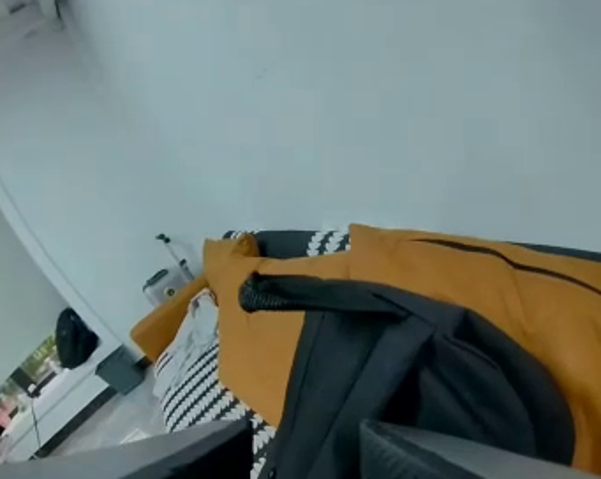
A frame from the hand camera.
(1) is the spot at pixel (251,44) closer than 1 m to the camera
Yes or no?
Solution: Yes.
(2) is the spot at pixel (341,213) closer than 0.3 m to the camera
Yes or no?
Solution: No.
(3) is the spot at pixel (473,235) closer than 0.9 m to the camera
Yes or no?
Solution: Yes.
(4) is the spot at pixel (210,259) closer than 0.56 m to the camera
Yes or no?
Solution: No.
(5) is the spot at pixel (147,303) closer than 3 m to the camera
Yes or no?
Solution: Yes.
